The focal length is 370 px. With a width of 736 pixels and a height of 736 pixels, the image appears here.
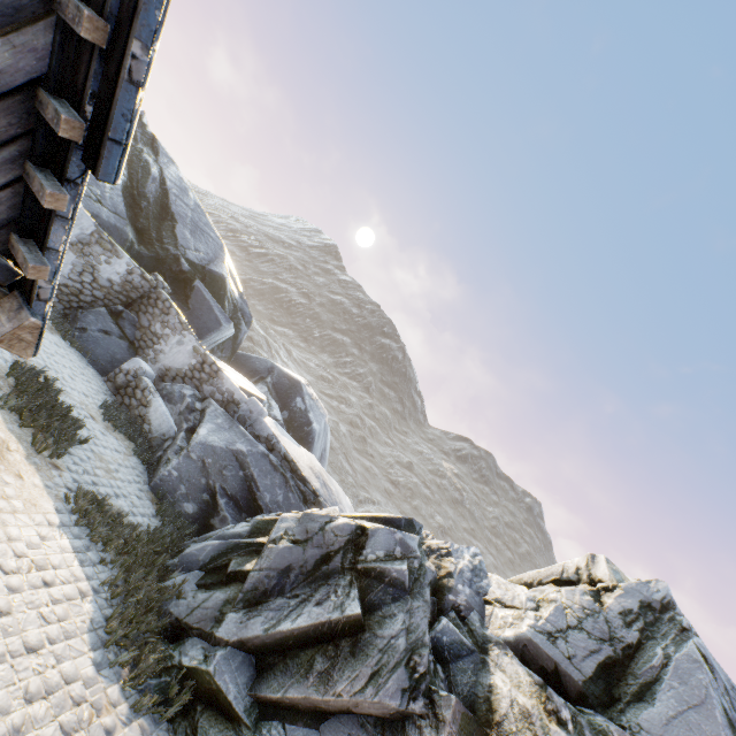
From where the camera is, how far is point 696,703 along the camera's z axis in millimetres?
5211

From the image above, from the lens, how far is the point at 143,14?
1.45m

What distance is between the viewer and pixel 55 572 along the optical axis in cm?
523

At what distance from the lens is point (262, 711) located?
5488 mm

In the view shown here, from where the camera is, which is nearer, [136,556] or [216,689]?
[216,689]

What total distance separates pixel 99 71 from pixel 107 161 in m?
0.35

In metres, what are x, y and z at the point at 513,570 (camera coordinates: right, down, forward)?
(29.13, 40.64, 73.69)

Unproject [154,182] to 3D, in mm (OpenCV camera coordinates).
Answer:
(-9846, -8572, 16984)

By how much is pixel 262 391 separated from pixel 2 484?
14776mm

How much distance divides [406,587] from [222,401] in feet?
27.2

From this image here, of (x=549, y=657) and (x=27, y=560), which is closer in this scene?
(x=27, y=560)

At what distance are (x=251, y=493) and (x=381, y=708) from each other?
632 cm

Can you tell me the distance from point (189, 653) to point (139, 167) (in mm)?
19157

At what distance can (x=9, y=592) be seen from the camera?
14.7 ft

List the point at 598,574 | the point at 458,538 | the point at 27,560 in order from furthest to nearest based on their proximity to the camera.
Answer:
the point at 458,538 → the point at 598,574 → the point at 27,560

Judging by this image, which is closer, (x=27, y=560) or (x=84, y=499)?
(x=27, y=560)

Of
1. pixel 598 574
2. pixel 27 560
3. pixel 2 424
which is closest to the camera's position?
pixel 27 560

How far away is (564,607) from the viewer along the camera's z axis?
21.2 feet

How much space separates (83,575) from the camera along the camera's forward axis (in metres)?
5.60

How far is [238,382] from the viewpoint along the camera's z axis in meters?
16.6

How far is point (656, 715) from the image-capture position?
512 cm

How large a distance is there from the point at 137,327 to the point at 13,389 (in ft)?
22.1

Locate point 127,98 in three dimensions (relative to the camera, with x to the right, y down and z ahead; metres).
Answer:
(-1.05, -1.17, 1.60)
